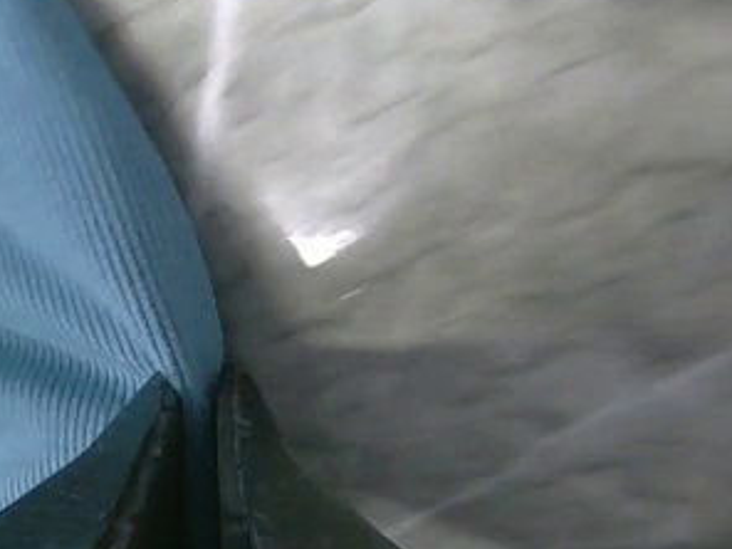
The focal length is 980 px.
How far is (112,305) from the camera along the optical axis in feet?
0.497

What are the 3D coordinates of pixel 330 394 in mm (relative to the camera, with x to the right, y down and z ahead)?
(-6, 18, 143)

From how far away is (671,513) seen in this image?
0.128m

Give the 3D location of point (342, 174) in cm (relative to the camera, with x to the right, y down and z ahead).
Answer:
(-0.3, -1.3, 13.0)

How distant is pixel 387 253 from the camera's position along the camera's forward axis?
0.430 ft

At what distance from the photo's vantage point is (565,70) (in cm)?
11.4

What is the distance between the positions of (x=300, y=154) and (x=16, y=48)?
0.050 metres

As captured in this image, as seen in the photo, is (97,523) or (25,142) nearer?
(97,523)

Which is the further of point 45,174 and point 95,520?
point 45,174

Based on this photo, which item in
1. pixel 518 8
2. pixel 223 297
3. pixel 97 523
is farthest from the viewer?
pixel 223 297

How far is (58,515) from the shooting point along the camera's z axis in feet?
0.284

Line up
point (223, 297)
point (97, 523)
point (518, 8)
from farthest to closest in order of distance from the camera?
point (223, 297), point (518, 8), point (97, 523)

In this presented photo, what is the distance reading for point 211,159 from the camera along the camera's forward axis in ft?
0.451

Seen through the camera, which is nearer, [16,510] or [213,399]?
[16,510]

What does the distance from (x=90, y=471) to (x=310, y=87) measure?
0.189 feet

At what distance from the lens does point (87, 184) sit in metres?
0.145

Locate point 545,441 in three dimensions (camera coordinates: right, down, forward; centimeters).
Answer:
(2.3, 2.2, 13.1)

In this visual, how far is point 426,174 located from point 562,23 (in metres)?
0.025

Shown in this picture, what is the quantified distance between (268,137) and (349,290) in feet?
0.078

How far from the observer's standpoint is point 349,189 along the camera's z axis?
5.13 inches

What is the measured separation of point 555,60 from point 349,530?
0.194 feet

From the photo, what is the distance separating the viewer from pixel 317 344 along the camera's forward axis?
5.54 inches

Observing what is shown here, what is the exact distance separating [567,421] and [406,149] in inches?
1.60
